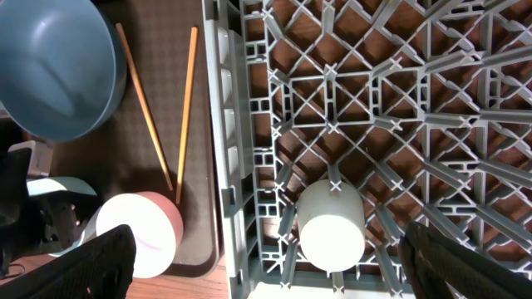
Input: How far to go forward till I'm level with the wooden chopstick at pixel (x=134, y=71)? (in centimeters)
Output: Approximately 30.9 cm.
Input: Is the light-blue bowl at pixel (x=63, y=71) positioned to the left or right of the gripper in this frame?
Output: left
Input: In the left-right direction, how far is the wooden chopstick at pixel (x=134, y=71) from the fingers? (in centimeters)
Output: 18.1 cm left to line up with the wooden chopstick at pixel (x=134, y=71).
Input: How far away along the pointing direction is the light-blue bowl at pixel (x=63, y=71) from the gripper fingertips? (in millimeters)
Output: Something like 335 mm.
